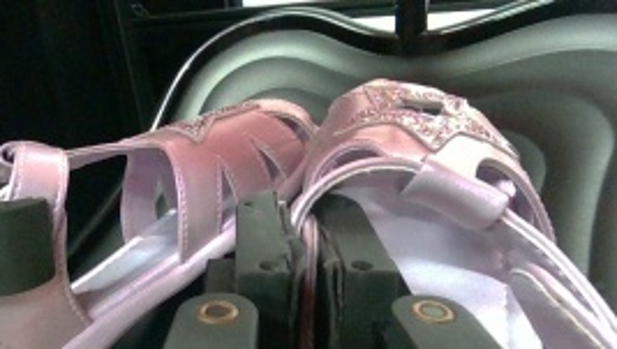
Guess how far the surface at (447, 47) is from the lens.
About 26.0 centimeters

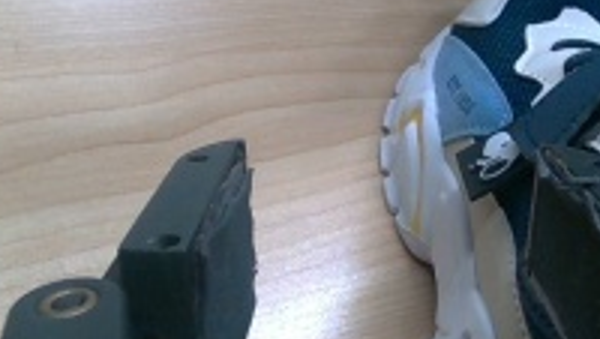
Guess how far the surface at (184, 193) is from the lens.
About 9.1 centimeters

